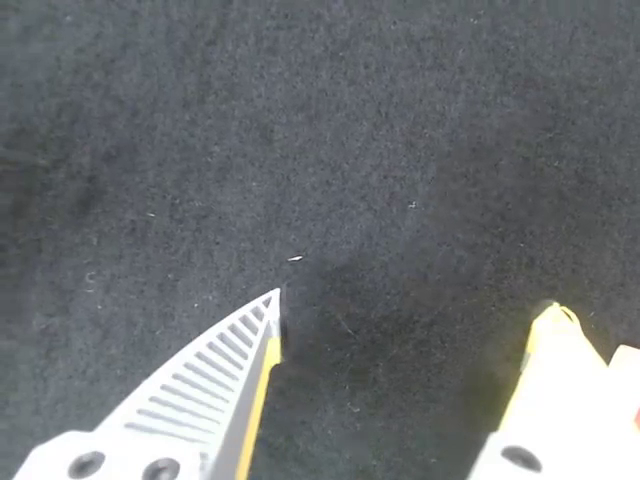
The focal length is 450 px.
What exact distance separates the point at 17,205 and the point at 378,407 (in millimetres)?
132

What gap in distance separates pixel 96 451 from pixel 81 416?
3.20 inches

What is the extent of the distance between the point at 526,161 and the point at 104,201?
0.464 ft

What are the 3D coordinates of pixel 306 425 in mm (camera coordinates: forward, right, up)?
(149, -1, -63)

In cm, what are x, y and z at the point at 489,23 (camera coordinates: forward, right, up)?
(15.8, 6.2, 7.3)

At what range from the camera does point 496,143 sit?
158 millimetres

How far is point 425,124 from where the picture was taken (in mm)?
155

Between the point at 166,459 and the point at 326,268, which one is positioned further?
the point at 326,268

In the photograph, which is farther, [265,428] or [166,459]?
[265,428]

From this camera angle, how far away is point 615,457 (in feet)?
0.231

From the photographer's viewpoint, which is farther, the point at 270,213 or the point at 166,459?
the point at 270,213

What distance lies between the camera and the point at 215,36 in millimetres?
149

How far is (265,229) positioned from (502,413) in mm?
102

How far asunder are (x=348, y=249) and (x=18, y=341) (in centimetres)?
10.7

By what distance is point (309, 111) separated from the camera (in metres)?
0.151

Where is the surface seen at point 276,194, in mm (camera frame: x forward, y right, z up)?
(150, -11, 13)

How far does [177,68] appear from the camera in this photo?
0.147 meters

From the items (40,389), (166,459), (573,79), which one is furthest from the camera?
(573,79)

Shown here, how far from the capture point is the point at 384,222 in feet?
0.502

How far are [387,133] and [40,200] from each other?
0.371 ft

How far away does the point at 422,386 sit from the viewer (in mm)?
154

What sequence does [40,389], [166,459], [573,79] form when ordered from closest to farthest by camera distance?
1. [166,459]
2. [40,389]
3. [573,79]

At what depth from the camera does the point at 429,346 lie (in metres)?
0.154
